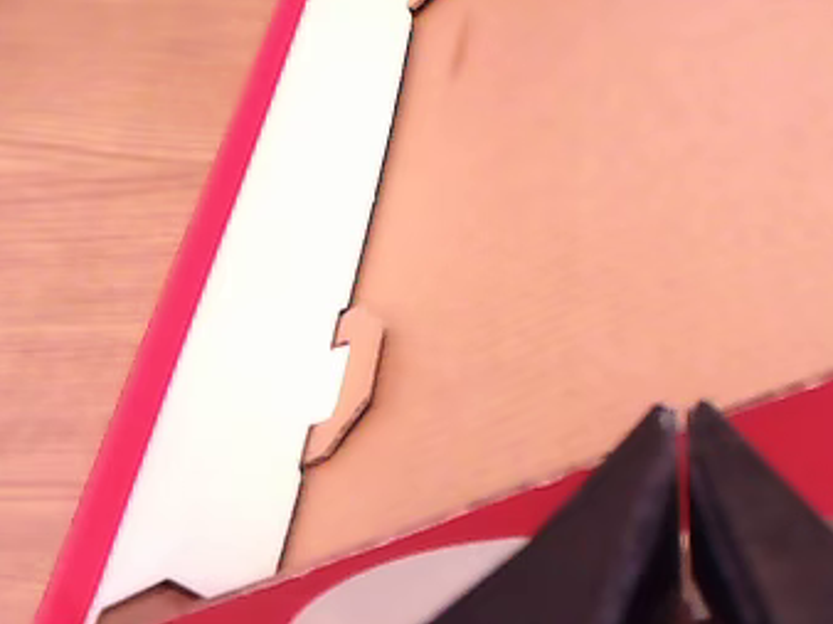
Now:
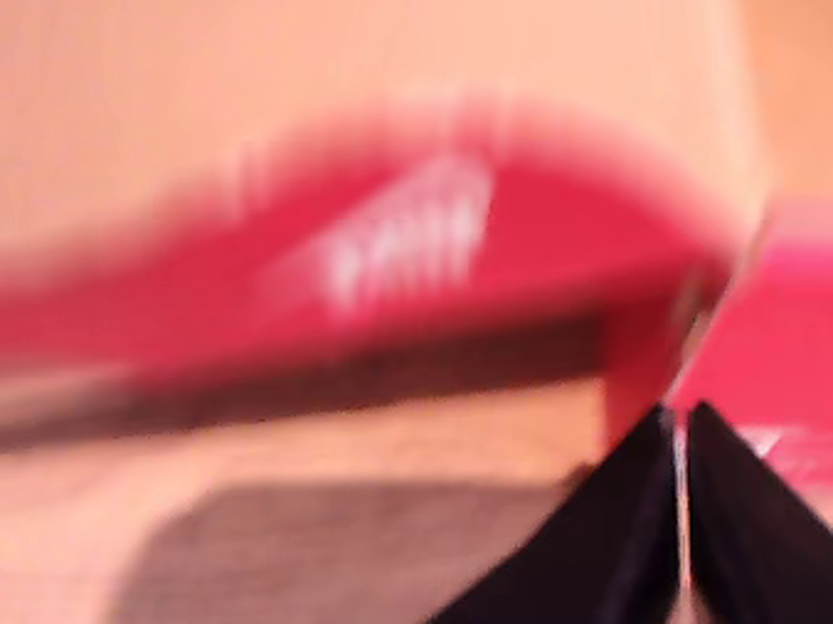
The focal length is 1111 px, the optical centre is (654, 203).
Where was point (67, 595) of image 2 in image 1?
out of view
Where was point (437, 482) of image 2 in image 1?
out of view
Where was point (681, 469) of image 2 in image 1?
on the gripper
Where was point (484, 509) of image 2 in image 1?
out of view
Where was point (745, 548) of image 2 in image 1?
on the gripper
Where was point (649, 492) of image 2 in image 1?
on the gripper
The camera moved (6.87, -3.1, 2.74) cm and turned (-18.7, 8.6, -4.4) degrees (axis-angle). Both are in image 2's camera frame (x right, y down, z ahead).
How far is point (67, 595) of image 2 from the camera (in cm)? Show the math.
In image 1: out of view, so can't triangulate
Estimated depth: about 19.7 cm
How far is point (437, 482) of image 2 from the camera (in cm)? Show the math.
In image 1: out of view, so can't triangulate
Estimated depth: about 22.2 cm
